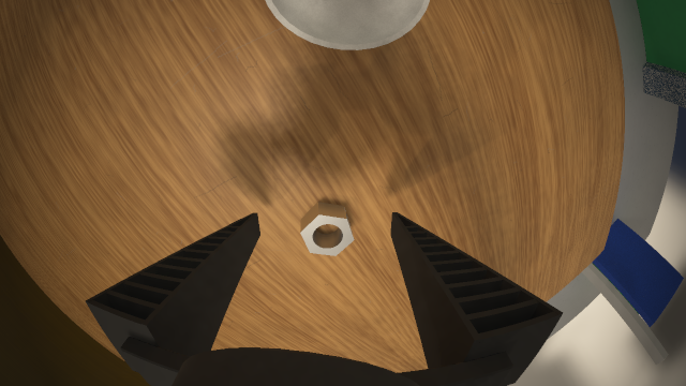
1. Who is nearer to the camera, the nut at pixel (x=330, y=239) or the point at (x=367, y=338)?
That's the nut at pixel (x=330, y=239).
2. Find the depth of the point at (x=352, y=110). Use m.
It's about 0.147m away.
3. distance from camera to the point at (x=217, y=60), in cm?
Approximately 12.2cm.
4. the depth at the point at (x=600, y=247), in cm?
Estimated at 28.7cm.
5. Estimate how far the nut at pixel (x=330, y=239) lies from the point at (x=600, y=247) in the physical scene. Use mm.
Roughly 509mm in a straight line.
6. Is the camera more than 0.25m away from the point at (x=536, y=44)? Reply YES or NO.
NO
